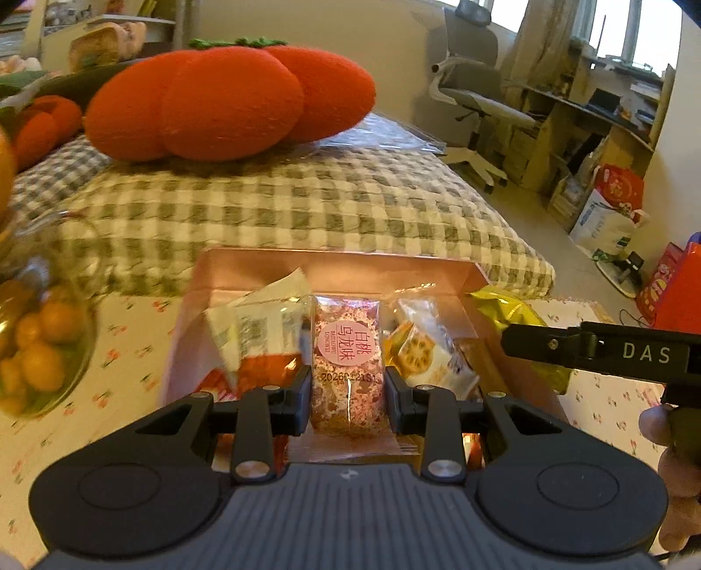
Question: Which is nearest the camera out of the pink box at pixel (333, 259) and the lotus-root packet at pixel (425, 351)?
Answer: The lotus-root packet is nearer.

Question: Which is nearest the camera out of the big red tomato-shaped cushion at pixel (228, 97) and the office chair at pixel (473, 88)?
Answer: The big red tomato-shaped cushion is nearer.

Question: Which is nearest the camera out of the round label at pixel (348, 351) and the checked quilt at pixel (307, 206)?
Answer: The round label is nearer.

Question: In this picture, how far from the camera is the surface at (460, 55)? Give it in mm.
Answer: 1369mm.

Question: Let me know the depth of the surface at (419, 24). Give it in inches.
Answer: The surface at (419, 24) sits about 57.4in away.

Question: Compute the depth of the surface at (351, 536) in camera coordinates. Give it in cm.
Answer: About 4.2cm.

